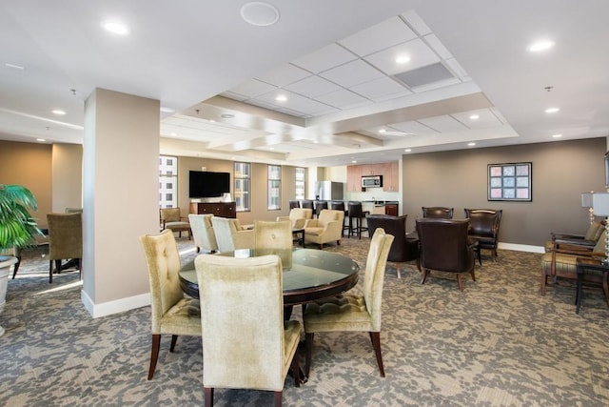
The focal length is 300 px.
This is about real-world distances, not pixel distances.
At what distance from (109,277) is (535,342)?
4206 mm

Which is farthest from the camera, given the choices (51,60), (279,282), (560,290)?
(560,290)

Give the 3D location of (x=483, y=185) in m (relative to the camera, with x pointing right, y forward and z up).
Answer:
(4.36, 7.27, 0.44)

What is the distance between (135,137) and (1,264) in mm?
1719

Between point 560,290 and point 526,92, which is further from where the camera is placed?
point 560,290

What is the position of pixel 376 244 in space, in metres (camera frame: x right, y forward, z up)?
(0.55, 2.31, -0.32)

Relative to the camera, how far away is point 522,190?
6762mm

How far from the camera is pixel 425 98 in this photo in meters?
3.93

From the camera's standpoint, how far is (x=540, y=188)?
6547 millimetres

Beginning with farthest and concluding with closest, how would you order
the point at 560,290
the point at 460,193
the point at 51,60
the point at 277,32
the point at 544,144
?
the point at 460,193 → the point at 544,144 → the point at 560,290 → the point at 51,60 → the point at 277,32

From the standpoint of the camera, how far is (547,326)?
2.94 meters

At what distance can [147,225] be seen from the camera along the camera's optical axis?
138 inches

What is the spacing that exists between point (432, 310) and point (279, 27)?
3193 mm

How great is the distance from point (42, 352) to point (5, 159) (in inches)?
257

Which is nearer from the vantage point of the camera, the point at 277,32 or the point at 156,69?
the point at 277,32

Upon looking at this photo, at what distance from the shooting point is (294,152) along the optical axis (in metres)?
10.0

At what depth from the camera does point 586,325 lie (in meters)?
2.96

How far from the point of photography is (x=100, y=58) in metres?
2.50

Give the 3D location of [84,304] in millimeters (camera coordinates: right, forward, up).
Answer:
(-2570, 3494, -1177)

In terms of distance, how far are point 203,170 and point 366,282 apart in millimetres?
8437

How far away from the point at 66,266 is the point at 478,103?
6.72 meters

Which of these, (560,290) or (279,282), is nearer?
(279,282)

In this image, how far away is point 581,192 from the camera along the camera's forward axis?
612cm
